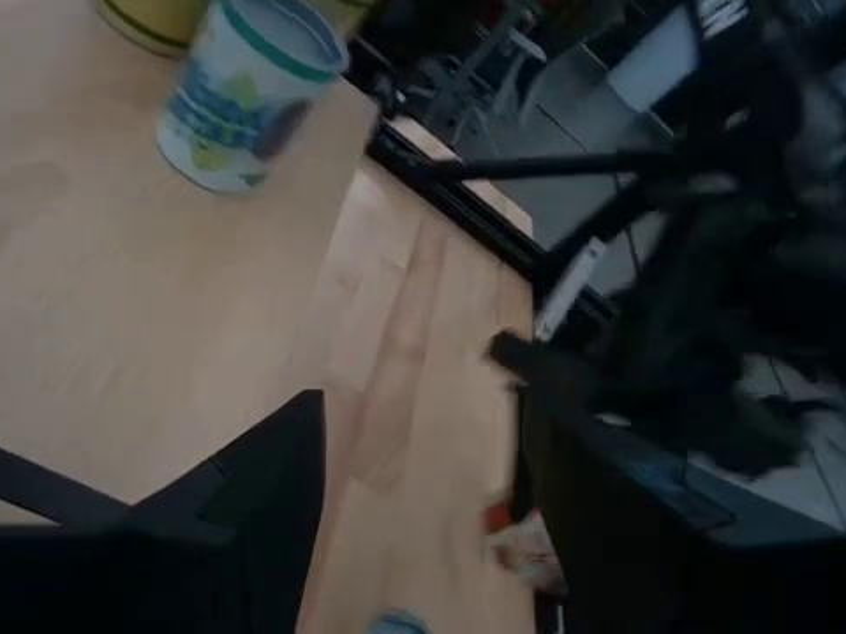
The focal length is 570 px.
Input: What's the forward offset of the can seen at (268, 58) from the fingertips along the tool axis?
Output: 16.7 cm
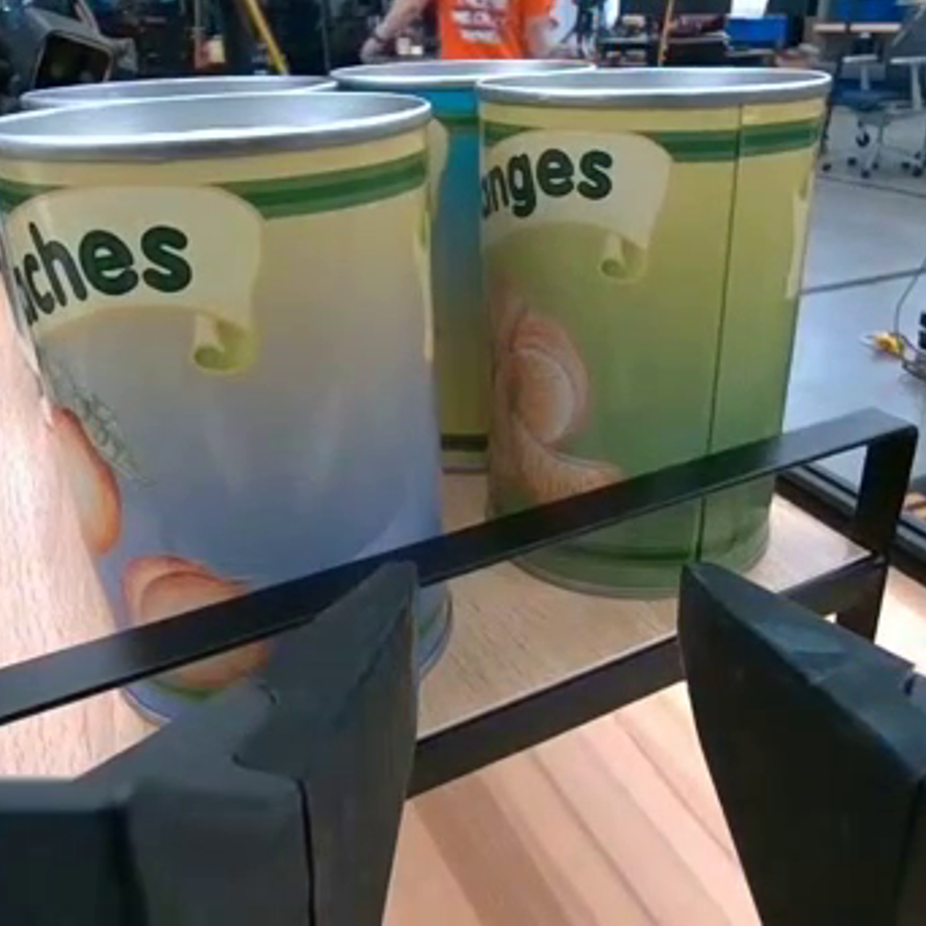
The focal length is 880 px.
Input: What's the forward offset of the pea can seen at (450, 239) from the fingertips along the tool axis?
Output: 9.7 cm
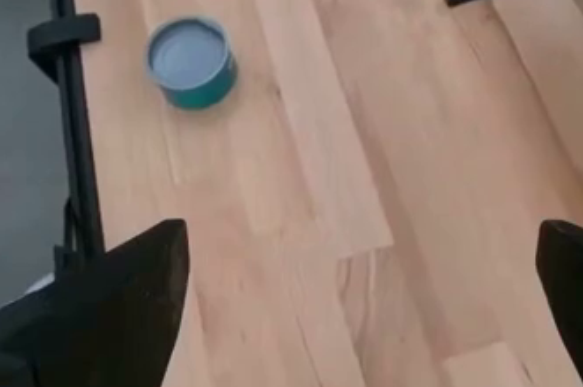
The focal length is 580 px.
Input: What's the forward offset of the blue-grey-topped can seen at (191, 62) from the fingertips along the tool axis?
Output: 32.7 cm
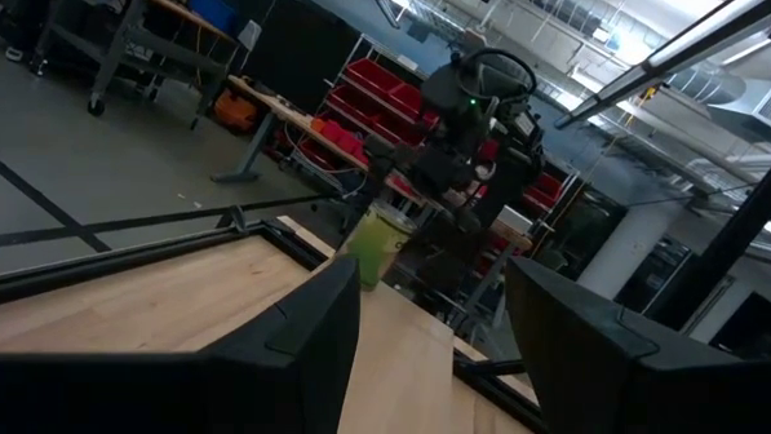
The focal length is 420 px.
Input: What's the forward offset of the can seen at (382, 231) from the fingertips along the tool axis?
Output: 35.8 cm
